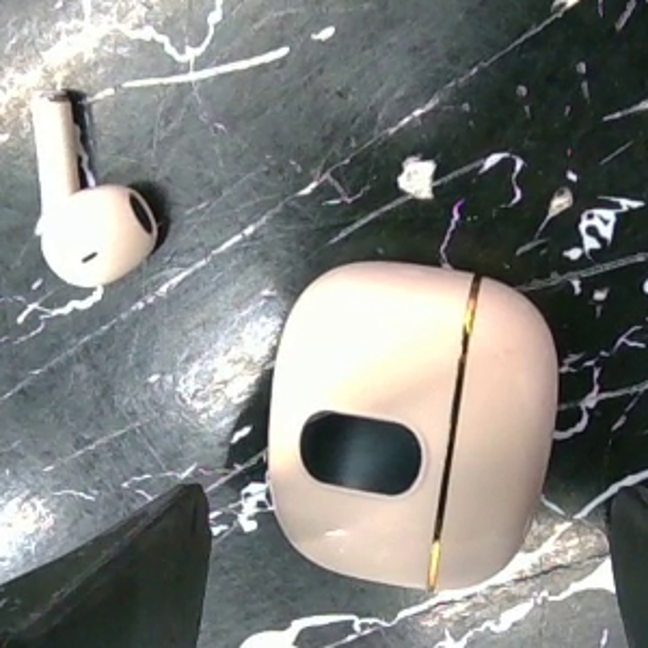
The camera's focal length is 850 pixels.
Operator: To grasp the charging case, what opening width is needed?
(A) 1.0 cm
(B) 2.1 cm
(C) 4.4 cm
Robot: C
